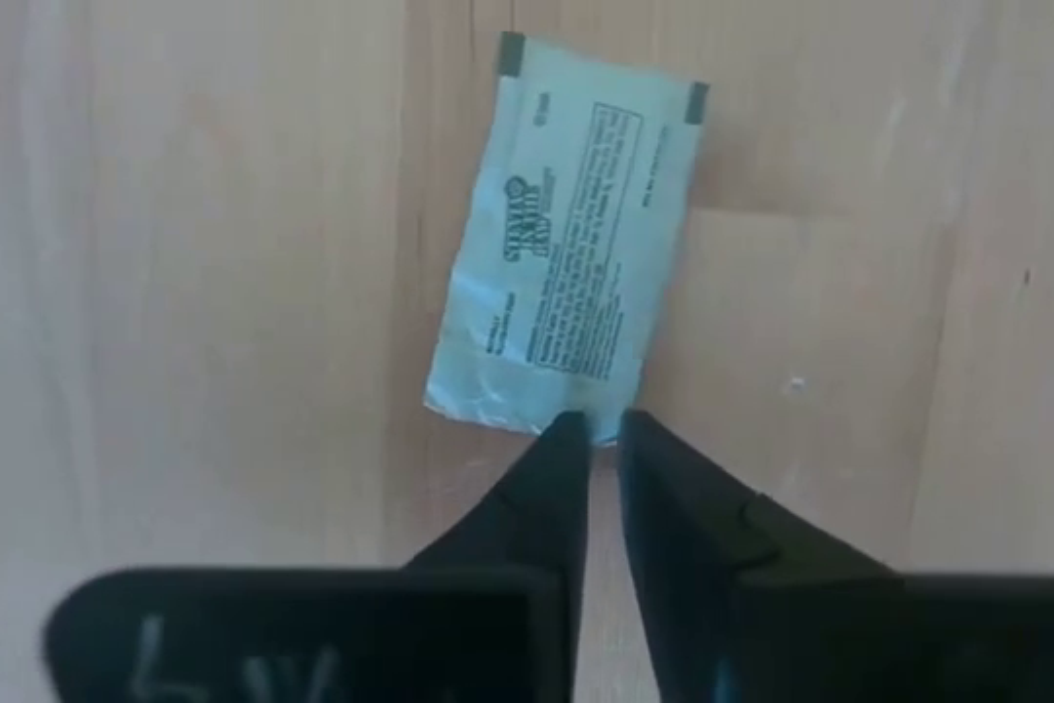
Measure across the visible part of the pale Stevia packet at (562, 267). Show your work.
Real size ≈ 5.4 cm
Edge pixels: (527, 432), (606, 63)
Size in pixels = √((606 − 527)² + (432 − 63)²) = 377 px
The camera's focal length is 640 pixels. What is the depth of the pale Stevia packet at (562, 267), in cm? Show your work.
Distance from the camera = focal length × real size / size in pixels = 640 × 5.4 / 377 = 9.2 cm
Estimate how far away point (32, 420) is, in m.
0.097
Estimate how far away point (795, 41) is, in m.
0.089
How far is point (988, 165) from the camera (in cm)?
9.2
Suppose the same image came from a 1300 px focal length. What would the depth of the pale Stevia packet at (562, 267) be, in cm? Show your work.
Distance from the camera = focal length × real size / size in pixels = 1300 × 5.4 / 377 = 18.6 cm
